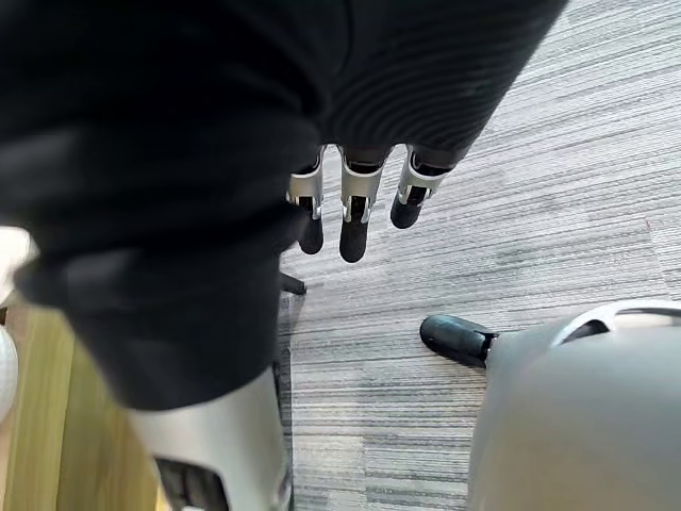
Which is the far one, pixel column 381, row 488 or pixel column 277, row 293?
pixel column 381, row 488
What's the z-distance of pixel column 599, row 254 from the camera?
47.4 centimetres
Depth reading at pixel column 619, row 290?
45.5 centimetres
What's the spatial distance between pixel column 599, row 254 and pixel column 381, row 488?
49.7 centimetres
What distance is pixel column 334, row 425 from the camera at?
58.0 centimetres
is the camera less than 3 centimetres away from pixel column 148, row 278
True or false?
false
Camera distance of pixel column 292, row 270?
69.1 centimetres
